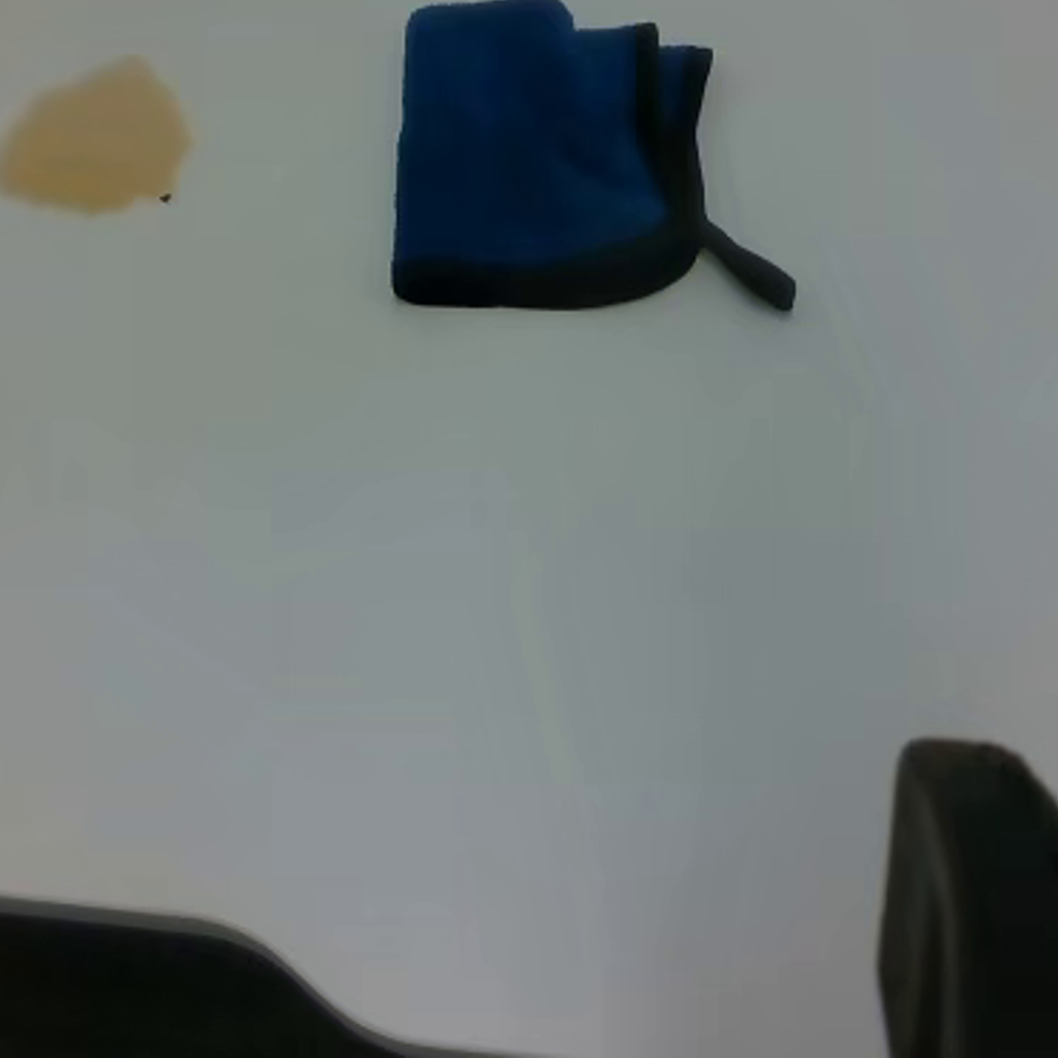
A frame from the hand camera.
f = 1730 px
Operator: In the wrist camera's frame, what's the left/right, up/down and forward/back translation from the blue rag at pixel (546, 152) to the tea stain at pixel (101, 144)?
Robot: 6.1 in to the left, 0.2 in up, 0.9 in forward
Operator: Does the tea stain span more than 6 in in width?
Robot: no
